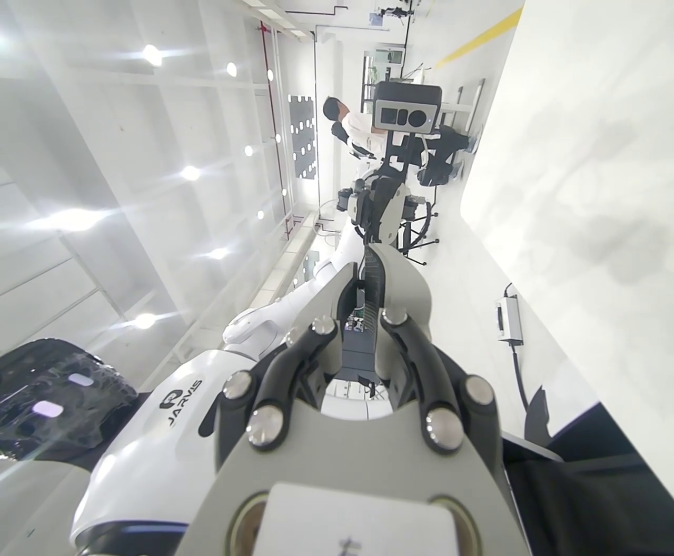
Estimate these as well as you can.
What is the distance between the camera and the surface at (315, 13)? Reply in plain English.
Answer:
Its depth is about 5.8 meters.
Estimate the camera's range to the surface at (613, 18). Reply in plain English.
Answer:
About 0.3 meters from the camera.
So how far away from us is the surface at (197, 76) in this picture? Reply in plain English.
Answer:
4.6 meters.
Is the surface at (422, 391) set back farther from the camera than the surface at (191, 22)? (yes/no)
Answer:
No.
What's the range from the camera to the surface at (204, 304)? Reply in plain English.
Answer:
Roughly 5.3 meters.
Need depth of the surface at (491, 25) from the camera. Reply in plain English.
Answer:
2.2 meters from the camera.
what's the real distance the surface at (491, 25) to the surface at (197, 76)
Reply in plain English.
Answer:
Approximately 5.1 meters.
